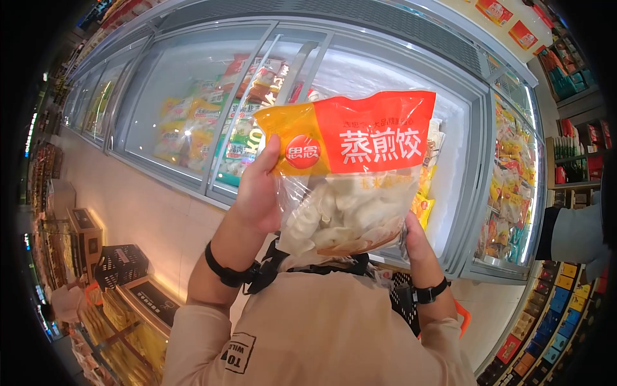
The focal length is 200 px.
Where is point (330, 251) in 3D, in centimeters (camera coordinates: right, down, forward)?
(1.9, 7.1, 26.3)

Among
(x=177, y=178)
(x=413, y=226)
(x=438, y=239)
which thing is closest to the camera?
(x=413, y=226)

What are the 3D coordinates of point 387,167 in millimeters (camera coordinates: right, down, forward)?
(82, -36, 219)

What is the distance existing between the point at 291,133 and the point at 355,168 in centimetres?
9.3

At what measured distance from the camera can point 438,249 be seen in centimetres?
57.7

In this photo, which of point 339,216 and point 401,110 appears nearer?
point 401,110

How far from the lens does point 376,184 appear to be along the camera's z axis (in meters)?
0.222

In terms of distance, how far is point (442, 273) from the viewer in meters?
0.322

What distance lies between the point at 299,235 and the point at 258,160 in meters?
0.105

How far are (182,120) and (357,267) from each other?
3.195 ft

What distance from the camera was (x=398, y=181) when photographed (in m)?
0.226

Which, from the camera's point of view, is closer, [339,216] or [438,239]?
[339,216]

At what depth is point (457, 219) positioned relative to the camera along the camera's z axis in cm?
53.3

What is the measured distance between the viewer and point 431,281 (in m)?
0.317

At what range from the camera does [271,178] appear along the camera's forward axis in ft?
0.767

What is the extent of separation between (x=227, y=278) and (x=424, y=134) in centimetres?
34.8

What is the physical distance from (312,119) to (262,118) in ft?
0.236

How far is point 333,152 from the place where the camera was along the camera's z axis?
0.754ft

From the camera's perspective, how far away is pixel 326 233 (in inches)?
9.91

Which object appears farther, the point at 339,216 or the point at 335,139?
the point at 339,216

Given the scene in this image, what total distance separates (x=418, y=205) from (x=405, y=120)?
0.619 m

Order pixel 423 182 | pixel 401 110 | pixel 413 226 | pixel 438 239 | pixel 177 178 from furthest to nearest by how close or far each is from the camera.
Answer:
pixel 423 182, pixel 438 239, pixel 177 178, pixel 413 226, pixel 401 110

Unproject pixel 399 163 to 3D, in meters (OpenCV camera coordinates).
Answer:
(0.100, -0.043, 0.221)
